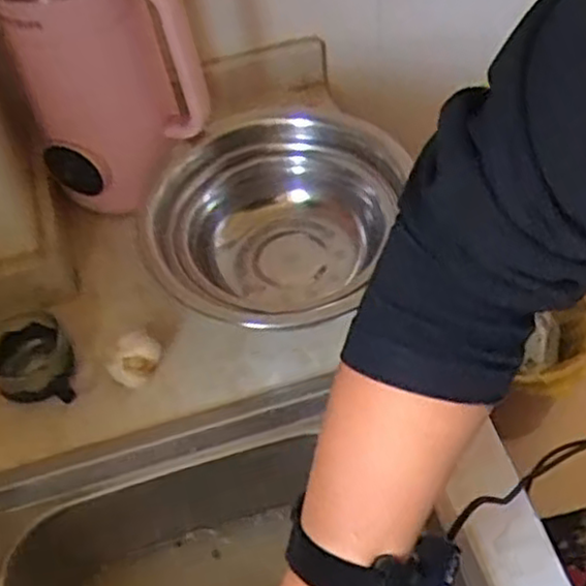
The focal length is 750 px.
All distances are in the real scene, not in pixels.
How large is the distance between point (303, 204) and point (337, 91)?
0.280 meters

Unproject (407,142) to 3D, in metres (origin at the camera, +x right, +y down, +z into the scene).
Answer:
(0.167, -0.219, 1.082)

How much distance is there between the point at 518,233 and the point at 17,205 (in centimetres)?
51.2

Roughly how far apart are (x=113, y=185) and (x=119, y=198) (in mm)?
18

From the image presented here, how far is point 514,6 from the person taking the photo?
0.962 meters

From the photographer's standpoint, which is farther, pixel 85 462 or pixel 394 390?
pixel 85 462

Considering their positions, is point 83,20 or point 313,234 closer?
point 83,20

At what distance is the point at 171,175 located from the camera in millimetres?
738

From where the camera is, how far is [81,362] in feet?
2.246

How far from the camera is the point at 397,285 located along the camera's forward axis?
369 mm

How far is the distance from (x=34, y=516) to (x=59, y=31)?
415mm

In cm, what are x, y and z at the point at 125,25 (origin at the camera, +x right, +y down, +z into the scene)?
(-15.1, -24.2, 68.3)

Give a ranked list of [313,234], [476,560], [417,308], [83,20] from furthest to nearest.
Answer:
1. [313,234]
2. [83,20]
3. [476,560]
4. [417,308]

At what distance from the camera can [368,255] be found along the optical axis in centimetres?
65.6

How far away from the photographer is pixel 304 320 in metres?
0.628

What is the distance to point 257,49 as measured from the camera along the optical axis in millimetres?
909

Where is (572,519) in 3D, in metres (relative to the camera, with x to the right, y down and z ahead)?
(0.519, 0.421, 1.369)

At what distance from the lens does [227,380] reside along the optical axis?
0.687m

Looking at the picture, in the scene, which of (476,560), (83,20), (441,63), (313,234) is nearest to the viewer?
(476,560)

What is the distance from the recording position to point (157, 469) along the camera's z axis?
0.657 m

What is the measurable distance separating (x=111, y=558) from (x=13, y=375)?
201 mm

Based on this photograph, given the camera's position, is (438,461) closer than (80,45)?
Yes

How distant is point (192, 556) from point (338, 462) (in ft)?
1.394
